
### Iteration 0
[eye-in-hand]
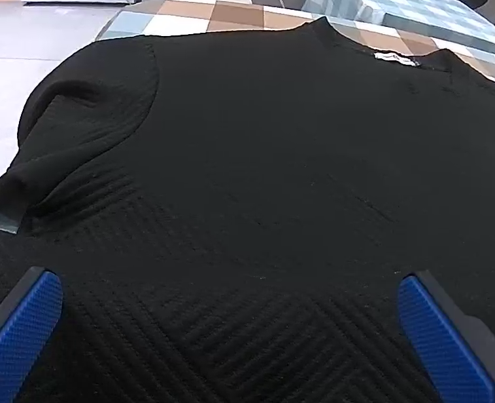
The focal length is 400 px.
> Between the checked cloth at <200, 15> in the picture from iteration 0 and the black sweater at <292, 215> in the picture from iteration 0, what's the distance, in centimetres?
approximately 40.1 cm
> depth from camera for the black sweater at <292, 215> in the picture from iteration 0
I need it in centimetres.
approximately 25.7 cm

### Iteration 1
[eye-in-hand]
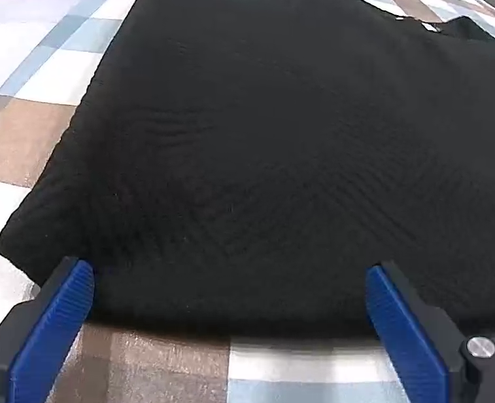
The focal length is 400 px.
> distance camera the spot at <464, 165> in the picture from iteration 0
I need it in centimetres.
approximately 32.4 cm

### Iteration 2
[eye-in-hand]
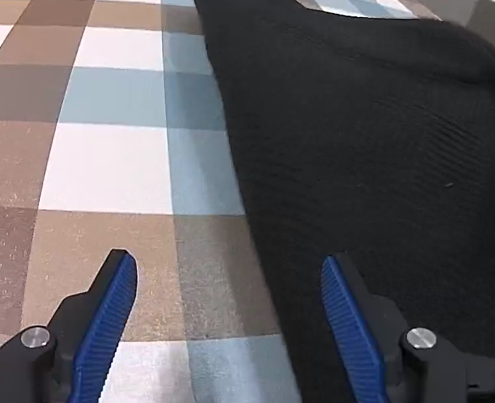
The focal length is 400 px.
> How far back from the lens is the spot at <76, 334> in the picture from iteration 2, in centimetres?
approximately 8.0 cm
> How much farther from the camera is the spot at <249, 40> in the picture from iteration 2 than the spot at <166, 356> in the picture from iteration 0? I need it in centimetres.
13.1 cm

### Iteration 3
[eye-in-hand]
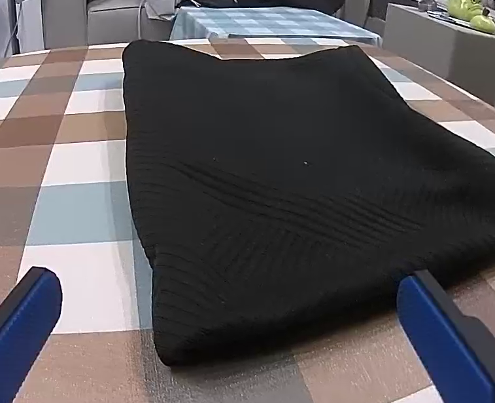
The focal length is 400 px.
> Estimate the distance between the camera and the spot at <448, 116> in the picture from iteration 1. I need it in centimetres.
approximately 27.7 cm
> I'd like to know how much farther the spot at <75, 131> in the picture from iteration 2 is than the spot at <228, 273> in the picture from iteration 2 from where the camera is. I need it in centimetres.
approximately 3.5 cm
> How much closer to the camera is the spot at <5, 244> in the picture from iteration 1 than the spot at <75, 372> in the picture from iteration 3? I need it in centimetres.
3.4 cm
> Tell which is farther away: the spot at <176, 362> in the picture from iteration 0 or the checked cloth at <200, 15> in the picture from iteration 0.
the checked cloth at <200, 15> in the picture from iteration 0
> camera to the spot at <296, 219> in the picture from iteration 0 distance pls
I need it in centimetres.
approximately 25.4 cm
